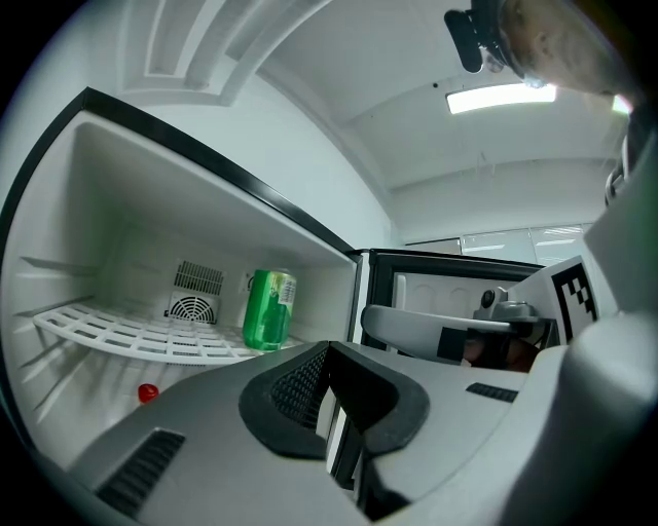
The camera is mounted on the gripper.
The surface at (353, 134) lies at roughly 172.9 centimeters from the camera.
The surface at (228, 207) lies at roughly 12.7 centimeters from the camera.
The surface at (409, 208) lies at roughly 248.1 centimeters from the camera.
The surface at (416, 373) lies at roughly 5.9 centimeters from the camera.
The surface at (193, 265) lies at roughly 23.0 centimeters from the camera.
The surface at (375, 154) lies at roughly 207.1 centimeters from the camera.
